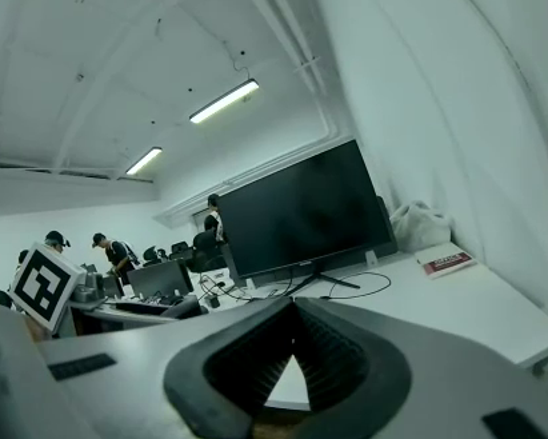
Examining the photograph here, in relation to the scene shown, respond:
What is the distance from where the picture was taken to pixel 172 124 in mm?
3194

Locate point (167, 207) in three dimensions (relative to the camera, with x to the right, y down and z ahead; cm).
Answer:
(-233.3, -22.0, 421.8)

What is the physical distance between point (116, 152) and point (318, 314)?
4.81 meters

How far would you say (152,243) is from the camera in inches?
167.30

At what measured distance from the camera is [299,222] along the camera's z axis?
2.246ft

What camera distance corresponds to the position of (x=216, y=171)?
364.5 cm

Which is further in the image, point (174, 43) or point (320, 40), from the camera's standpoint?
point (320, 40)

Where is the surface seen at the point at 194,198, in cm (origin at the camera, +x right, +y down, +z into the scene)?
(-157.2, -39.3, 386.0)

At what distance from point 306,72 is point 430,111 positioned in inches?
90.28

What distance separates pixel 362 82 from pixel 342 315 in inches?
66.38

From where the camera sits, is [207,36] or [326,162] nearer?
[326,162]

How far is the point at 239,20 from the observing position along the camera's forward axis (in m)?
1.61

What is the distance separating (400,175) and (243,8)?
230.3 centimetres

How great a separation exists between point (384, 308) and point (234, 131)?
353.9cm

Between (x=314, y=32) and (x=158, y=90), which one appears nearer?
(x=314, y=32)

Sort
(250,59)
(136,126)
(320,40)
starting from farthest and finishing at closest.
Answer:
(136,126) → (250,59) → (320,40)

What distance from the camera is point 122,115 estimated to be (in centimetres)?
256.4

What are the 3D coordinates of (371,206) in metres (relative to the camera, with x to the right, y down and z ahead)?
(0.303, -0.037, 0.585)

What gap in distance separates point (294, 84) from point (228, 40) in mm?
1289

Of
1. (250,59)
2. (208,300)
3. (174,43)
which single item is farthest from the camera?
(250,59)

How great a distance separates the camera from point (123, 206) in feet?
12.97

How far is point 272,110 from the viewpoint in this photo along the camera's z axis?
3010 mm

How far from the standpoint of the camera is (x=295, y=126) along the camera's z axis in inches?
115.58
